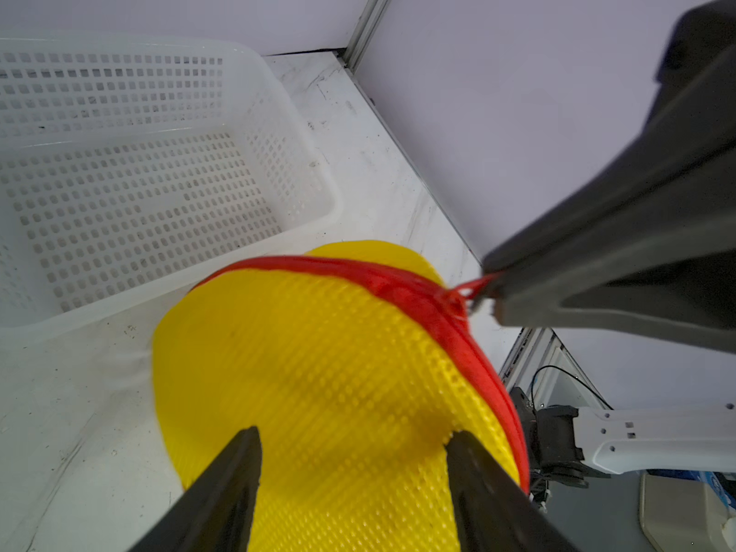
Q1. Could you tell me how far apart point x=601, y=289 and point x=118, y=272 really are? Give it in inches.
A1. 16.5

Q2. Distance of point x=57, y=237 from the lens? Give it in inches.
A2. 12.4

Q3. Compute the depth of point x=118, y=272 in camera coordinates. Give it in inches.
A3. 13.2

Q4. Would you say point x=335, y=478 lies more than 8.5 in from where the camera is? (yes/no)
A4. No.

